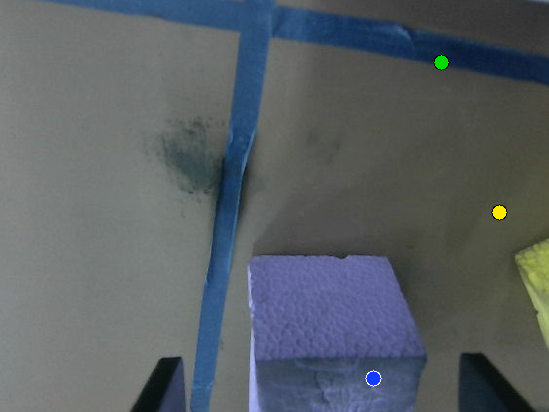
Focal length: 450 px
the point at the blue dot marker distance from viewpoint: 0.145 metres.
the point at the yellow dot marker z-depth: 0.184 metres.
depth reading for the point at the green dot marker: 0.156 metres.
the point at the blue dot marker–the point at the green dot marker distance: 0.110 metres.
